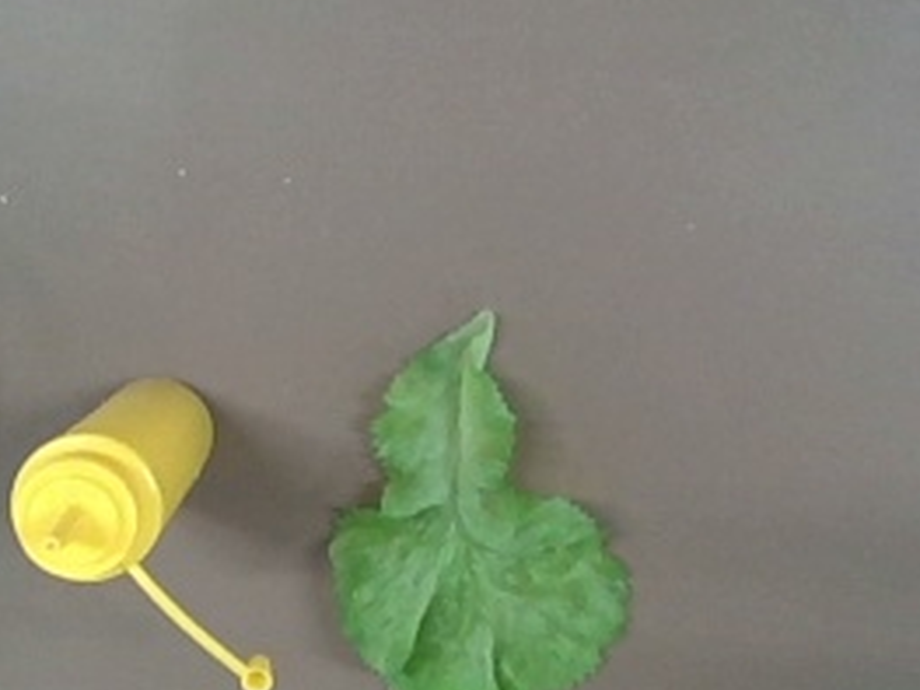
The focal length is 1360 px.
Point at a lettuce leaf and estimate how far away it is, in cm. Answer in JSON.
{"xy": [484, 551], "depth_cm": 55.6}
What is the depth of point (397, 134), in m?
0.551
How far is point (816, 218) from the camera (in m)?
0.553
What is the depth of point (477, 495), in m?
0.551
